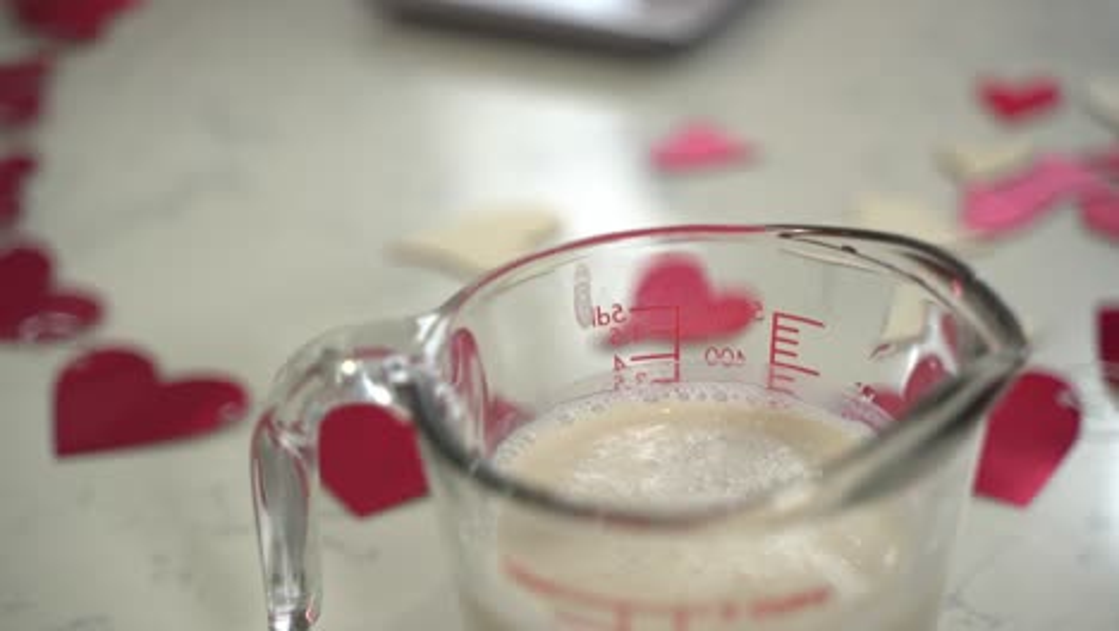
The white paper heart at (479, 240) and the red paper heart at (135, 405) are fourteen centimetres apart.
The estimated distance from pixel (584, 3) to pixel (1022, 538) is thirty-six centimetres.
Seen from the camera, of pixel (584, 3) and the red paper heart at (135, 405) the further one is pixel (584, 3).
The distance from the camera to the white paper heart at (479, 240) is seventy-three centimetres.
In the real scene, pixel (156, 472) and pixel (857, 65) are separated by thirty-seven centimetres, point to point.
